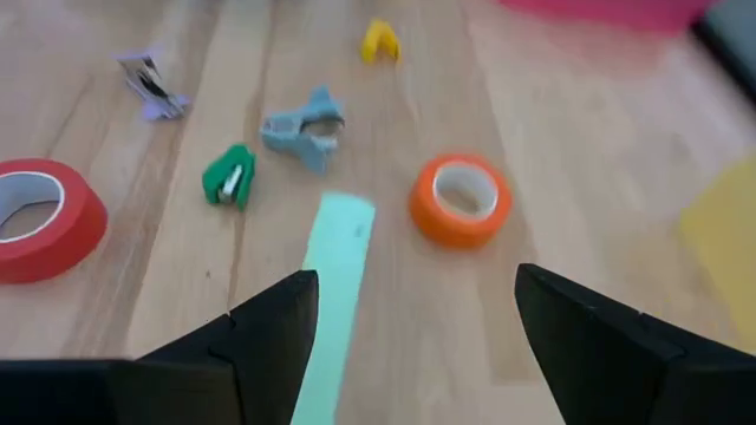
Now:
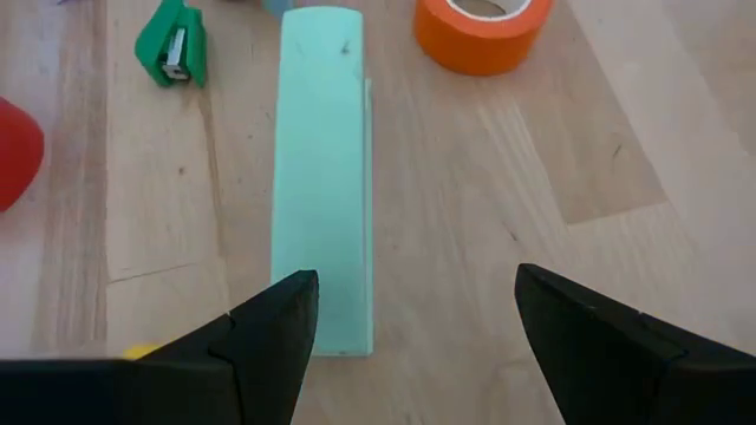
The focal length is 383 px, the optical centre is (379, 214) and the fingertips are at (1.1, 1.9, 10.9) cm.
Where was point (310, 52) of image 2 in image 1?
[334, 228]
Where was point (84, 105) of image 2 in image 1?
[146, 203]
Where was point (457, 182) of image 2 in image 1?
[419, 330]
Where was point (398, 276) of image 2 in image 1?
[359, 399]
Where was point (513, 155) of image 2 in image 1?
[463, 316]
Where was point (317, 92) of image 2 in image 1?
[333, 258]
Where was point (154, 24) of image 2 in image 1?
[221, 162]
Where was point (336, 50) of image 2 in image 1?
[352, 231]
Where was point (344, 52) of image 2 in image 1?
[357, 235]
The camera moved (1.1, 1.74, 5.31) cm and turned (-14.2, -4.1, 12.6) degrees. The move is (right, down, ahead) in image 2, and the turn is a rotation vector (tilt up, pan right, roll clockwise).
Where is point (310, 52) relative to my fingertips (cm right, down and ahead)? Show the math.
Match in image 1: (334, 228)
Lens distortion: small
Corrected for the turn = (334, 228) rotated by (14.2, 4.1, -12.6) degrees = (355, 139)
Parallax in y = 139 - 52 = 87 px
Pixels from centre = 139 - 214 = -75 px
Depth = (focal length * move down - pixels from centre * move ahead) / parallax = (383 * 1.74 - (-75) * 5.31) / 87 = (666.42 - (-398.25)) / 87 = 1064.67 / 87 = 12.2 cm
Right of the camera = (x - centre x) * depth / focal length = (310 - 379) * 12.2 / 383 = -2.2 cm
Down from the camera = (y - centre y) * depth / focal length = (52 - 214) * 12.2 / 383 = -5.2 cm
From the fingertips = (right, down, depth) - fingertips = (-2.2, -5.2, 12.2) - (1.1, 1.9, 10.9) = (-3.3, -7.1, 1.3) cm
Between the fingers? no
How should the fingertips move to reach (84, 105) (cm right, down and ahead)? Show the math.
Match in image 1: (146, 203)
Lens distortion: small
Corrected for the turn = (146, 203) rotated by (14.2, 4.1, -12.6) degrees = (170, 157)
Parallax in x = 170 - 84 = 86 px
Pixels from centre = 170 - 379 = -209 px
Depth = (focal length * move right - pixels from centre * move ahead) / parallax = (383 * 1.1 - (-209) * 5.31) / 86 = (421.3 - (-1109.79)) / 86 = 1531.09 / 86 = 17.8 cm
Right of the camera ~ -13.9 cm
Down from the camera ~ -5.1 cm
From the fingertips = (right, down, depth) - fingertips = (-13.9, -5.1, 17.8) - (1.1, 1.9, 10.9) = (-15.0, -7.0, 6.9) cm
Between the fingers? no
